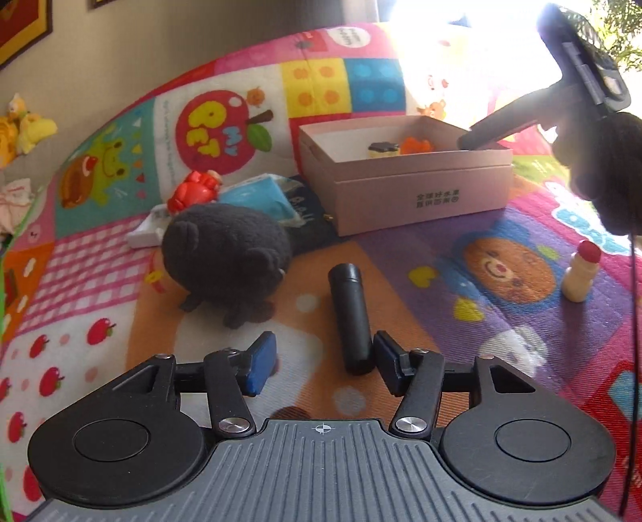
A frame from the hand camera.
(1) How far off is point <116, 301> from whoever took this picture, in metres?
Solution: 0.226 m
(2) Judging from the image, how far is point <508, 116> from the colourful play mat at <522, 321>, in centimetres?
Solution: 14.4 cm
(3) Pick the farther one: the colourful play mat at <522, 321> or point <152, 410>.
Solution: the colourful play mat at <522, 321>
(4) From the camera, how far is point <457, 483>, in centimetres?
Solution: 4.1 cm
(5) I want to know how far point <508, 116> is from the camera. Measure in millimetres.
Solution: 164 mm
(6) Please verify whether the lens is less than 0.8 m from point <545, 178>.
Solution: yes
